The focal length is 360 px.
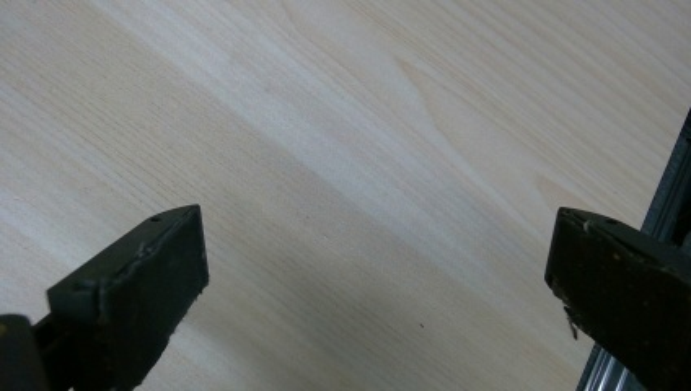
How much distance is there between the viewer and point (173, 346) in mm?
121

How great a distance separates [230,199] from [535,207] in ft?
0.44

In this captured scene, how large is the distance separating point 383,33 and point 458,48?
39 mm

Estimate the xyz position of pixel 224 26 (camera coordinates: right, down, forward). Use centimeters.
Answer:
(-5.3, -7.4, 15.4)

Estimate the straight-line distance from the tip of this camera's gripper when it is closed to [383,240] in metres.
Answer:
0.04

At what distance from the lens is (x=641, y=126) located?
0.19 metres

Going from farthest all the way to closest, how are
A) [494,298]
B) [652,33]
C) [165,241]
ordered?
[652,33]
[494,298]
[165,241]

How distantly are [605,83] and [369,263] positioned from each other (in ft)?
0.54

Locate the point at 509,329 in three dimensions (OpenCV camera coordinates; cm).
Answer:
(6.8, 5.6, 14.5)

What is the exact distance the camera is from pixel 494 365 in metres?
0.14

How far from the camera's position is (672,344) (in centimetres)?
6.1

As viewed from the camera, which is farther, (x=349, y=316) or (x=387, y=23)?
(x=387, y=23)

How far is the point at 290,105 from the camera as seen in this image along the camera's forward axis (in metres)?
0.15

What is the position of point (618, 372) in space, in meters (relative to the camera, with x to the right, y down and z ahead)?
(0.112, 0.073, 0.144)

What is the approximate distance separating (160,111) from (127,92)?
1.5 cm

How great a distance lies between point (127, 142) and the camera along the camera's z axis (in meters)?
0.14

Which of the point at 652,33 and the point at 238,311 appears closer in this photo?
the point at 238,311

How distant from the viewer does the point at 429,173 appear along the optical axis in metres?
0.16

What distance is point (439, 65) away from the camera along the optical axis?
0.17 metres

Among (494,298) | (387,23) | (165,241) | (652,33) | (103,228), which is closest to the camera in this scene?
(165,241)

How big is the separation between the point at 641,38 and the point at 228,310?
0.26m

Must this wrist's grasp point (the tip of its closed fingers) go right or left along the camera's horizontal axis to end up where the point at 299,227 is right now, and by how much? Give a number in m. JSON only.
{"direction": "left", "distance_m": 0.027}

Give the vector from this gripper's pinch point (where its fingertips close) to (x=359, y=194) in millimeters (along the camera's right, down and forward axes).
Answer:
(-3, -7, 35)

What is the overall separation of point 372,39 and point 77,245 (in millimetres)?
147

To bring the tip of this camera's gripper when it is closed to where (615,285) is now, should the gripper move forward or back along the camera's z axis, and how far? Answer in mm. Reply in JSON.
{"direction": "back", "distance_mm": 42}

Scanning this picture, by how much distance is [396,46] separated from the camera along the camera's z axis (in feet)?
0.55

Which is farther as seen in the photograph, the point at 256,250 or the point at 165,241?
the point at 256,250
